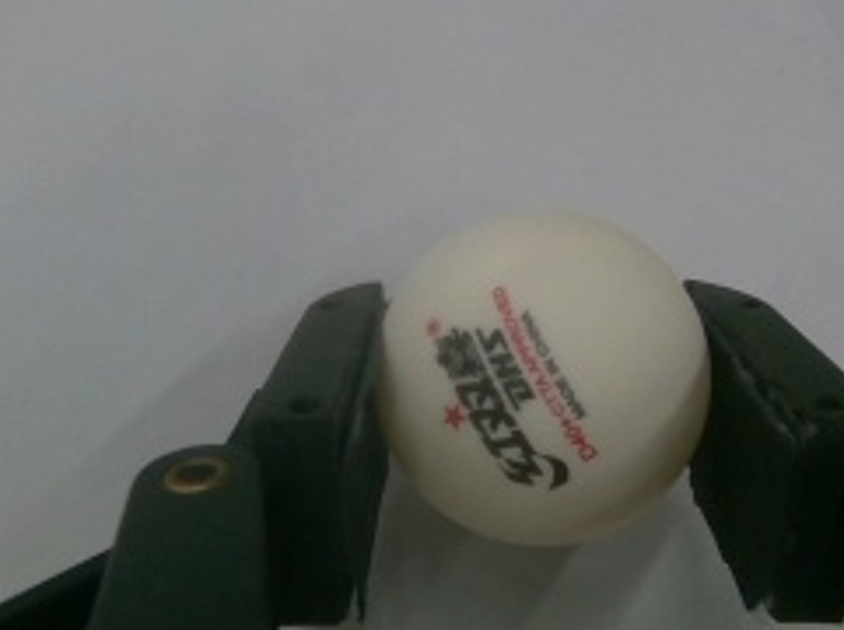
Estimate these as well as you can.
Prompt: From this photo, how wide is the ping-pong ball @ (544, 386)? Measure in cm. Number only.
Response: 3.1

